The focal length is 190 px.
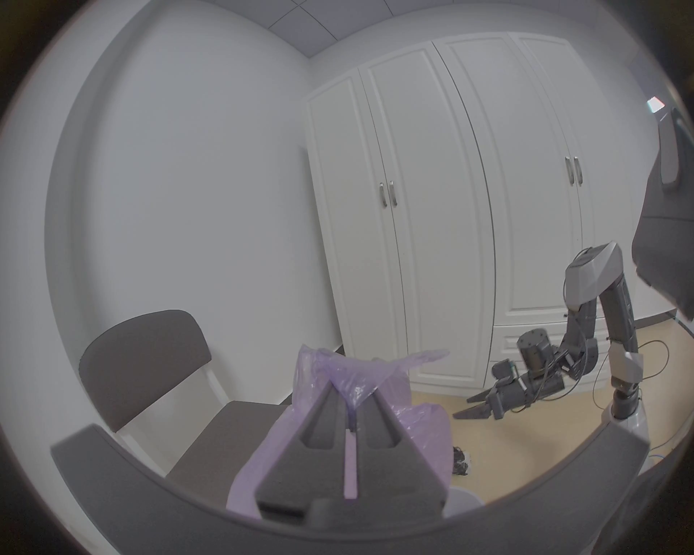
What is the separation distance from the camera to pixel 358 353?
1.070m

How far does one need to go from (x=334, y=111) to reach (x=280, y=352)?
1315mm

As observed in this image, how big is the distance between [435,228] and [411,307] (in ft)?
1.207

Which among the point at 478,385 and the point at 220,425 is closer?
the point at 220,425

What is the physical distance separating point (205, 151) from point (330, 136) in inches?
23.98

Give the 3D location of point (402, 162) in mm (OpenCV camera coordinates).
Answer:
(235, -496, 702)

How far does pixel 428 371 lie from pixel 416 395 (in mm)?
178

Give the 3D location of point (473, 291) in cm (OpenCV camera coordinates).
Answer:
(52.3, 4.9, 68.5)

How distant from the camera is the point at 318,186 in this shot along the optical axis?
0.916 metres

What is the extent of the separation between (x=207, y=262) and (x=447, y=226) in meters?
0.987

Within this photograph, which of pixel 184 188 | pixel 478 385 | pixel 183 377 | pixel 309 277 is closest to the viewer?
pixel 183 377

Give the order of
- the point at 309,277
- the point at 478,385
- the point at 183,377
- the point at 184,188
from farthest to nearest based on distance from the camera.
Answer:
the point at 309,277 > the point at 478,385 > the point at 184,188 > the point at 183,377

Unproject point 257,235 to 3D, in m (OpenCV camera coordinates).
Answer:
(-0.452, -0.223, 0.884)

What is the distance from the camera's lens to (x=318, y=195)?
0.933 m

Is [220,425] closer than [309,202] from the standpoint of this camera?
Yes

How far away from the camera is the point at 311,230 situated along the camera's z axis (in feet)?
4.058

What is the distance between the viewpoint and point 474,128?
0.515m

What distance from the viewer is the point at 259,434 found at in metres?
0.386

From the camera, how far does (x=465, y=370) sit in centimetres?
77.0

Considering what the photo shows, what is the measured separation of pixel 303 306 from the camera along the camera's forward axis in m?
1.136

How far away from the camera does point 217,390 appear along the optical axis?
500 millimetres

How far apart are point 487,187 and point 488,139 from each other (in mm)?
196
